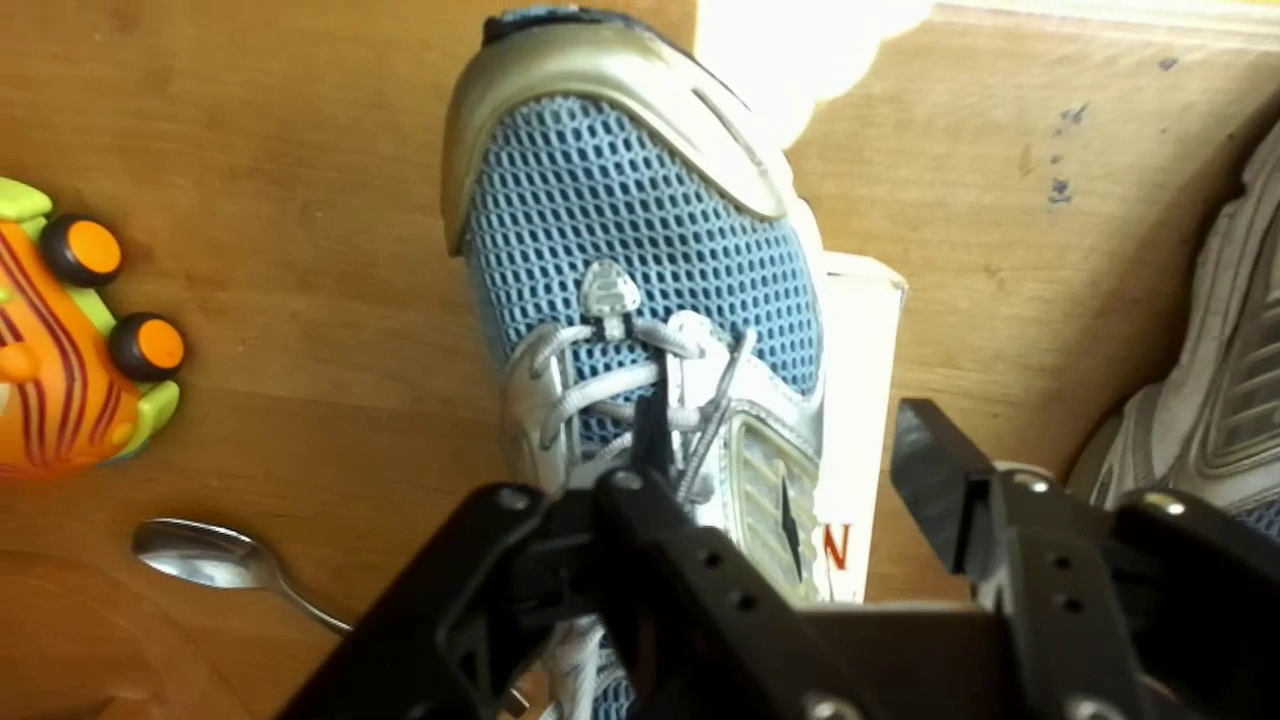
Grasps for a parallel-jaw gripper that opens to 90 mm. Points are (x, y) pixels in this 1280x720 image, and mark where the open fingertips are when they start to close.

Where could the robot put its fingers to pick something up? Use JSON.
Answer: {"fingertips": [[204, 597], [253, 498]]}

